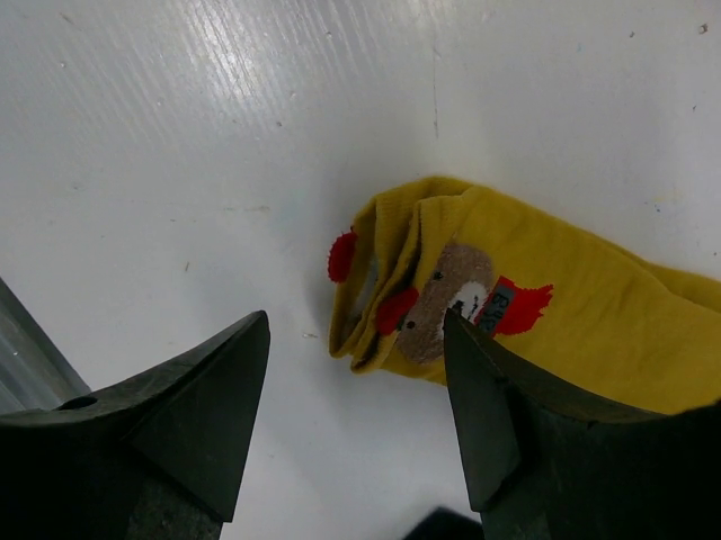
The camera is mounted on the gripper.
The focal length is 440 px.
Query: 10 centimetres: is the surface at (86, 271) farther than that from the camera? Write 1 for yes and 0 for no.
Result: 1
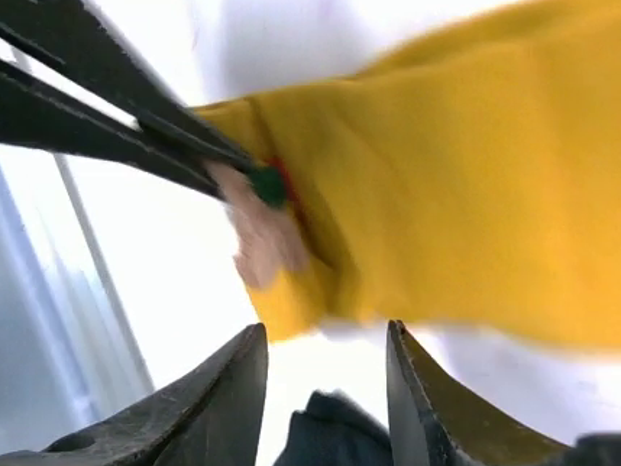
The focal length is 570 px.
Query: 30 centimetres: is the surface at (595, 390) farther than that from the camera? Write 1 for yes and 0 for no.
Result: 0
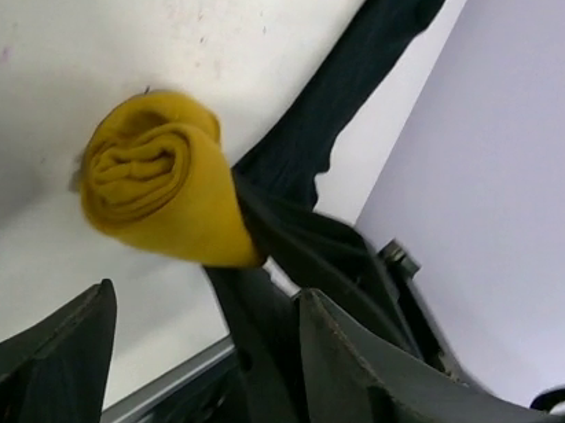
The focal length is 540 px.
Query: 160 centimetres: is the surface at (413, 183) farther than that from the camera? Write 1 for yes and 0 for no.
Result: 0
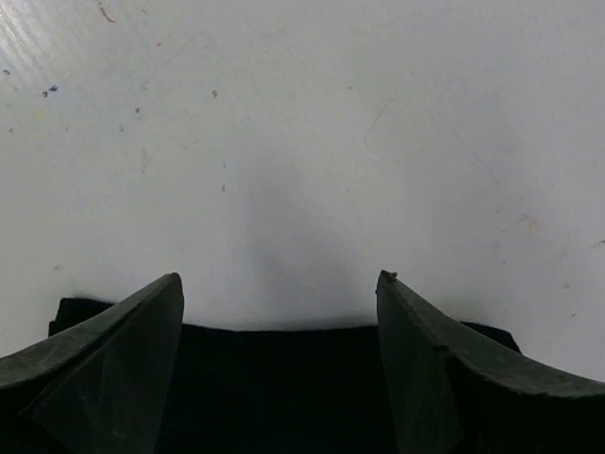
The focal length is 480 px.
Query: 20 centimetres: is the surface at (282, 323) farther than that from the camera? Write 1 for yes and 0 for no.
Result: 1
